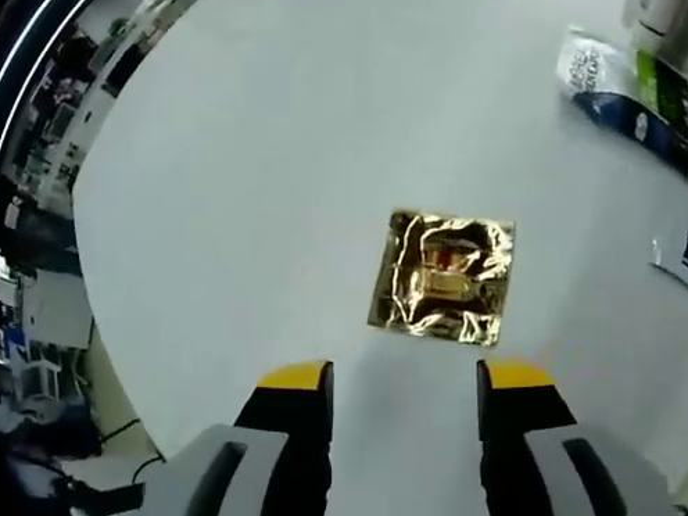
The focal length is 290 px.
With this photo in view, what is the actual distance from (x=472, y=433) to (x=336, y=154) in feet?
0.576

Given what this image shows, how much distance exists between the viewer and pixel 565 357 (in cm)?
10.4

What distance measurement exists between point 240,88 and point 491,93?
229mm

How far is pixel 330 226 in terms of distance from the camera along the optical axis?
16.7 cm

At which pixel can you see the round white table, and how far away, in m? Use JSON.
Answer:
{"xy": [285, 104], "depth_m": 0.208}

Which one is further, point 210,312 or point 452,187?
point 210,312

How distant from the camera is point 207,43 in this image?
33.3cm

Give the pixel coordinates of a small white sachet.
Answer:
[684,257]

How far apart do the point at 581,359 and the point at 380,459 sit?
11.5 cm

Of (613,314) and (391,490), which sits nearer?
(613,314)

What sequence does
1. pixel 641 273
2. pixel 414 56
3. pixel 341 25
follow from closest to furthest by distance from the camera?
pixel 641 273
pixel 414 56
pixel 341 25

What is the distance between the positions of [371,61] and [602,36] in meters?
0.199

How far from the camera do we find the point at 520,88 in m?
0.136

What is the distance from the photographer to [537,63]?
5.24 inches

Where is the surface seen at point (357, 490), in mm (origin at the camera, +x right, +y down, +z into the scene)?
(0, 134, 131)

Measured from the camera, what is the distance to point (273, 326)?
0.169 meters

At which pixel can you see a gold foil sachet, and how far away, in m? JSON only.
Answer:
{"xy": [444, 275], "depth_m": 0.136}

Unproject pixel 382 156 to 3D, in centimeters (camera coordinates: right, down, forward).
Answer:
(2.1, -5.9, 16.3)

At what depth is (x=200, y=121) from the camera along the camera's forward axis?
0.848 ft

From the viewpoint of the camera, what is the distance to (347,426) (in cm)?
14.1
